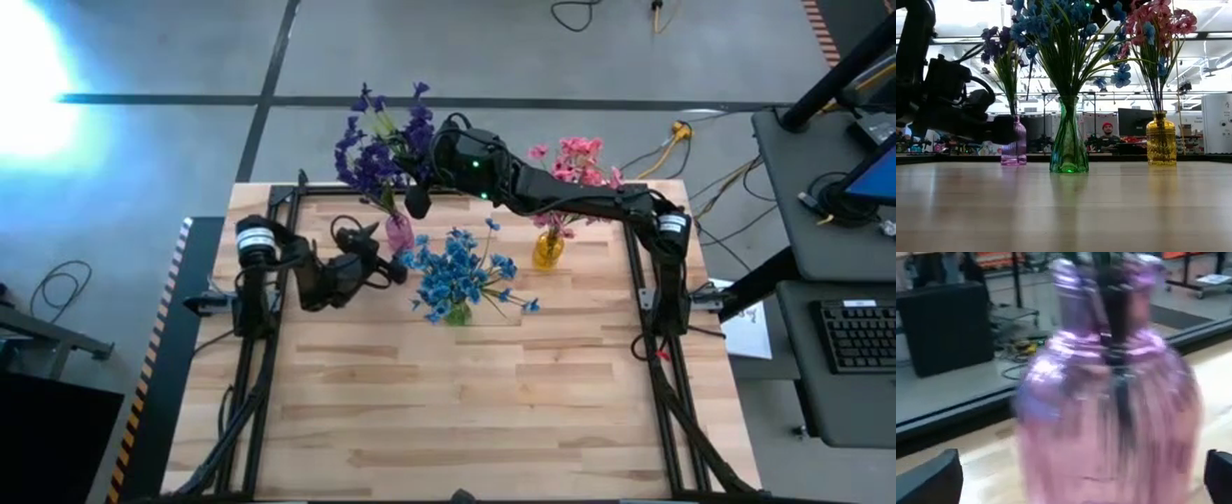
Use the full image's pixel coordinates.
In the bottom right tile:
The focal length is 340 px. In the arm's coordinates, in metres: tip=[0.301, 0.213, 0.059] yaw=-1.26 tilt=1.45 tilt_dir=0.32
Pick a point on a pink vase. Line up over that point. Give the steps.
Pink vase: pixel (1105, 425)
Going straight down, the gripper lands at: (1087, 464)
Gap right in the picture ≈ 0.005 m
Gap up in the picture ≈ -0.008 m, after correcting for the viewing angle (in raw pixels, the point is above the landing spot)
Picture right, in the arm's axes = (cos(yaw), sin(yaw)) = (cos(-1.26), sin(-1.26)) = (0.306, -0.952)
Picture up, in the arm's axes = (-sin(yaw), cos(yaw)) = (0.952, 0.306)
Move = gap right · picture right + gap up · picture up = 0.005 · (0.306, -0.952) + (-0.008) · (0.952, 0.306) = (-0.006, -0.007) m
Target = tip + move = (0.301, 0.213) + (-0.006, -0.007) = (0.295, 0.206) m
Distance to move = √((-0.006)² + (-0.007)²) = 0.009 m
Lined up to begin with (within 0.02 m)? 0.009 < 0.02, so yes
